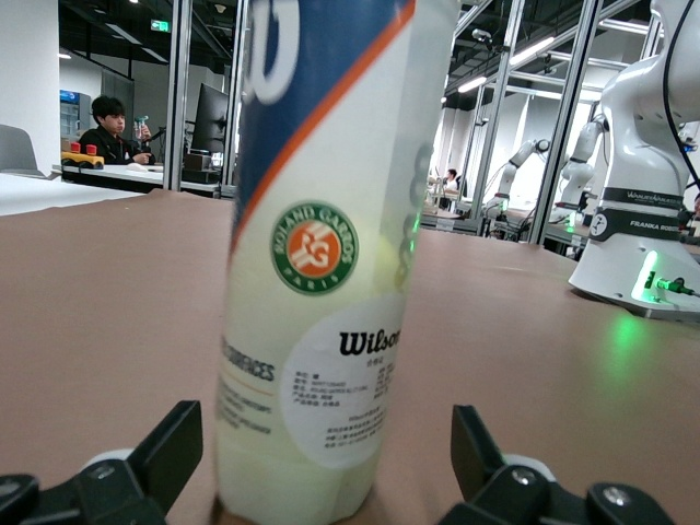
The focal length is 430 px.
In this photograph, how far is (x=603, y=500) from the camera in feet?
0.309

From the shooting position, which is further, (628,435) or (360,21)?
(628,435)

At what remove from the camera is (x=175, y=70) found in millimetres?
1227

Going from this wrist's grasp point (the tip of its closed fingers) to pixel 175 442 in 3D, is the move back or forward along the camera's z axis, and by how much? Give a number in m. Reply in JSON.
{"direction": "back", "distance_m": 0.036}

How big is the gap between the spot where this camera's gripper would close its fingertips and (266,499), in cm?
3.8

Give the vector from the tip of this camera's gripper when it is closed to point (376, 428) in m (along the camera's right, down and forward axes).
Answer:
(0.020, 0.003, 0.008)

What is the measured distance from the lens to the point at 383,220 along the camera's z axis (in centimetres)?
14.1

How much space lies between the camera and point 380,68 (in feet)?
0.413

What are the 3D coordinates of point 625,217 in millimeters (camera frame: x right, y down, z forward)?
(425, -79, 657)

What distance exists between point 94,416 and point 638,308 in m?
0.704

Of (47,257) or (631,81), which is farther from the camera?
(631,81)

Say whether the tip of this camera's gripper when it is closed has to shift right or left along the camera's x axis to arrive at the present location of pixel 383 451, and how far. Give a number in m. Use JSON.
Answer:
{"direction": "right", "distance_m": 0.027}

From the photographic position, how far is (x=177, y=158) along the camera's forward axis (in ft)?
4.291

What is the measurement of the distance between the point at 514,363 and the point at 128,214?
774 millimetres

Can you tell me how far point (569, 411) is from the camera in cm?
31.0

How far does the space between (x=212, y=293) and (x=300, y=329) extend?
0.337 metres

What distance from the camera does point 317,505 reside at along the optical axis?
166mm

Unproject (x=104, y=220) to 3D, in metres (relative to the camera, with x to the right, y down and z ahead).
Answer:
(-0.446, -0.084, 0.755)

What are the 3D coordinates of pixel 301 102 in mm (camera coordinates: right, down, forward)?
(-16, -50, 128)

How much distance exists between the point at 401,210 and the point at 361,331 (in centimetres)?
4.4

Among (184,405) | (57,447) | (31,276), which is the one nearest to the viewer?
(184,405)

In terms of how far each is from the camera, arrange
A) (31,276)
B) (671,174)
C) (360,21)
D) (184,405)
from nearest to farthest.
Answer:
(360,21), (184,405), (31,276), (671,174)

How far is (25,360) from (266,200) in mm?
241

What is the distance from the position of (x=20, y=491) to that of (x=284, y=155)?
107 mm

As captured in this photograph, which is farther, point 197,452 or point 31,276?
point 31,276

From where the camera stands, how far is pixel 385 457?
0.229m

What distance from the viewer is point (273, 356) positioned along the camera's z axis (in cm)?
14.8
